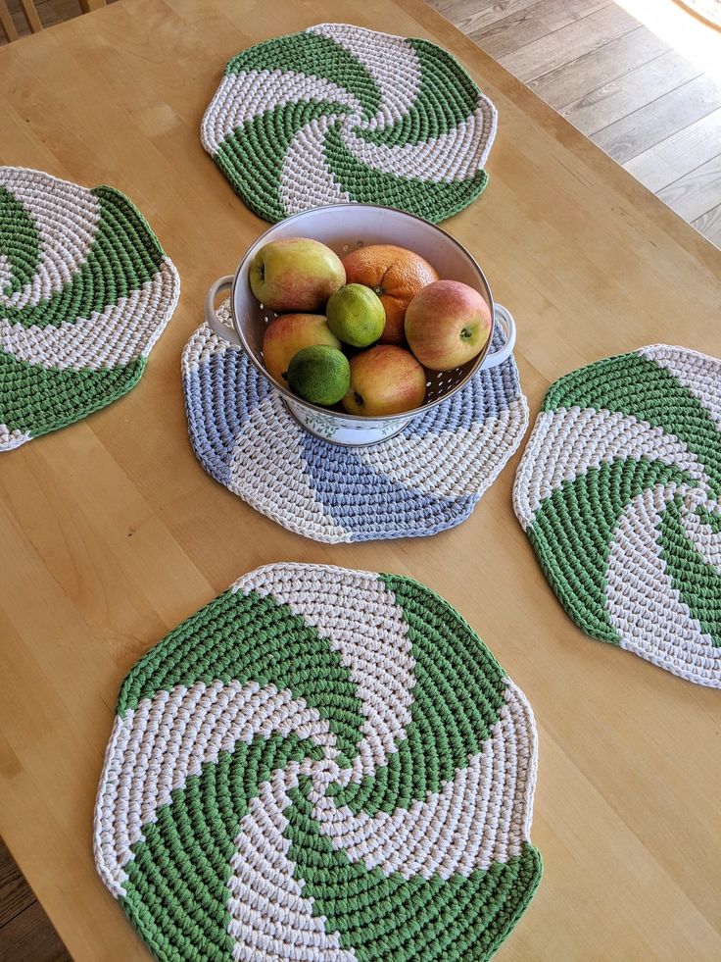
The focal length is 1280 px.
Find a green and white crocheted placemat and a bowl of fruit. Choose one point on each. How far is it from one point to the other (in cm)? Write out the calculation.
Green and white crocheted placemat: pixel (349, 124), depth ≈ 147.0 cm
Bowl of fruit: pixel (361, 319), depth ≈ 113.7 cm
Difference in the image plane ≈ 26.6 cm
Depth difference = 147.0 - 113.7 = 33.3 cm
Total distance = √(difference in the image plane² + depth difference²) = √(26.6² + 33.3²) = 42.6 cm
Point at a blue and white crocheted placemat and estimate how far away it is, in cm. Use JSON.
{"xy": [347, 476], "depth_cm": 126.5}
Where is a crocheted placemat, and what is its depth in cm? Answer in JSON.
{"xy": [321, 780], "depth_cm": 115.4}
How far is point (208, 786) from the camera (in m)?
1.133
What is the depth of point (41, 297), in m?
1.336
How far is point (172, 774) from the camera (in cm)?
113.3
